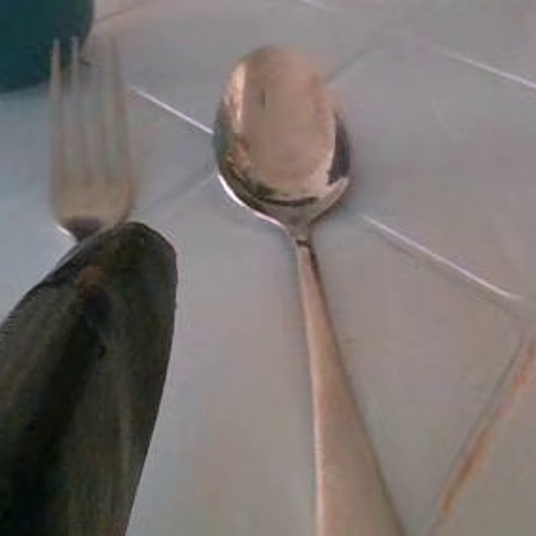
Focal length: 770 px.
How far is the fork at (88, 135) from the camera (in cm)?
24.4
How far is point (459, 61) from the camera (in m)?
0.29
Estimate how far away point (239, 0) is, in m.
0.34
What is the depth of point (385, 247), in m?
0.20
